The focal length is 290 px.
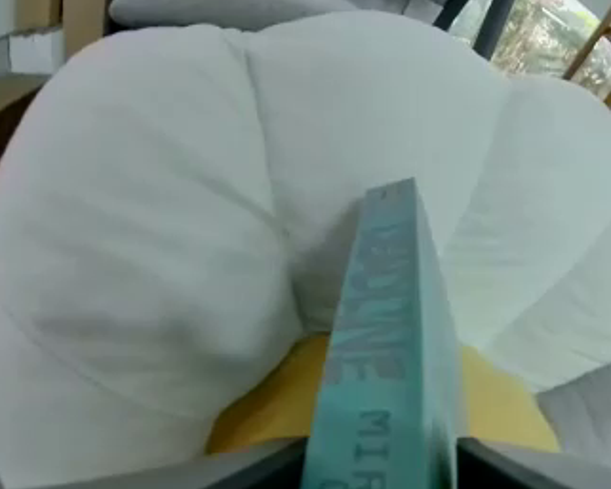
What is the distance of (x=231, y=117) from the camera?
0.205m

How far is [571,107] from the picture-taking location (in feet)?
0.749

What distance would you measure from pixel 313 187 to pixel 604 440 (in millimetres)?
452

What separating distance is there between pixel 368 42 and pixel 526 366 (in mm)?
397

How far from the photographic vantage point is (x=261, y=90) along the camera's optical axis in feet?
0.689

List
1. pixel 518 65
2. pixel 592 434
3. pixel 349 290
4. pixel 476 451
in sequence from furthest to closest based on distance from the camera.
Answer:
pixel 518 65
pixel 592 434
pixel 349 290
pixel 476 451

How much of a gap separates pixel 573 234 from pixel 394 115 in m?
0.251

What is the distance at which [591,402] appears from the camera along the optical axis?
21.3cm

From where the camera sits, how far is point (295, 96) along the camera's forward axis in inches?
8.36

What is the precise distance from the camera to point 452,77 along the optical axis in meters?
0.222

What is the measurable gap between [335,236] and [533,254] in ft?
0.748

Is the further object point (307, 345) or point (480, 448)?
point (307, 345)

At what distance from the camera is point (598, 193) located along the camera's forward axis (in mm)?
231

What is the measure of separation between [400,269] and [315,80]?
0.163m

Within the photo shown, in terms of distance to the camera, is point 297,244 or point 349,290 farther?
point 297,244

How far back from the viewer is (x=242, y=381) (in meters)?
0.230

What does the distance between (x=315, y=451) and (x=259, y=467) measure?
0.061 ft

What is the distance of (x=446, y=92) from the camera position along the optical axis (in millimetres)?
223

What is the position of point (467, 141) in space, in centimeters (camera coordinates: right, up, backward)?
(14.3, 10.1, -23.8)

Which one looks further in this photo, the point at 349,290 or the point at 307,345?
the point at 307,345

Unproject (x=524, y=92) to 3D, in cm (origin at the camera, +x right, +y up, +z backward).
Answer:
(20.9, 16.9, -23.2)

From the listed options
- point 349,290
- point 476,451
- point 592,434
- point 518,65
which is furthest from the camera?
point 518,65

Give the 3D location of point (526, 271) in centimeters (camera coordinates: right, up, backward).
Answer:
(24.9, -2.2, -26.7)
